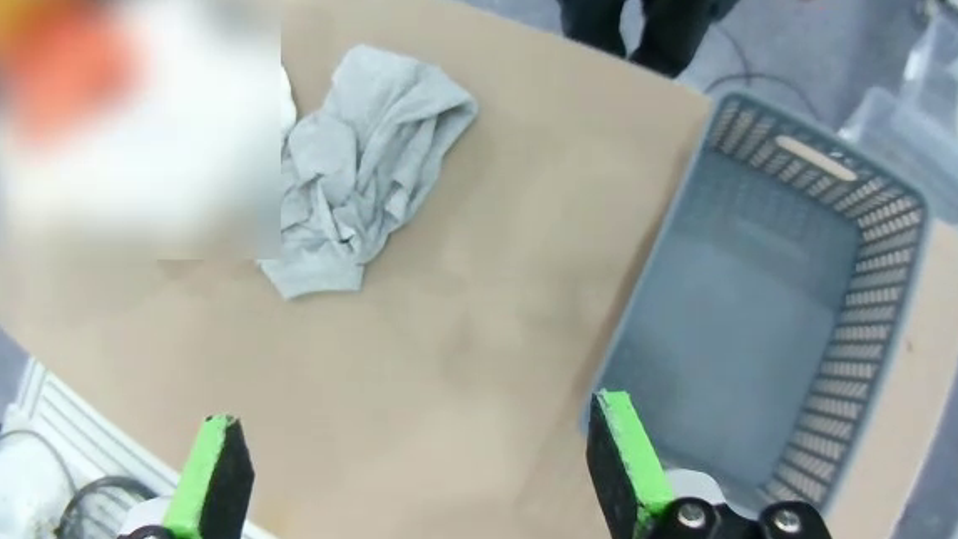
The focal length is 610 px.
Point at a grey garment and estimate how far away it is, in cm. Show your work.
Pixel: (361, 159)
Edge pixels: (273, 282), (430, 65)
Size in pixels = sqrt((430 - 273)^2 + (282 - 65)^2) = 268 px
Real size: about 26.5 cm
Depth = focal length * real size / size in pixels = 610 * 26.5 / 268 = 60.3 cm
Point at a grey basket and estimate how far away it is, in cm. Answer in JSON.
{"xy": [751, 352], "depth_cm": 52.3}
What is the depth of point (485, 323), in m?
0.571
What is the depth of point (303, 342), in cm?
60.0
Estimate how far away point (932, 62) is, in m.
1.302
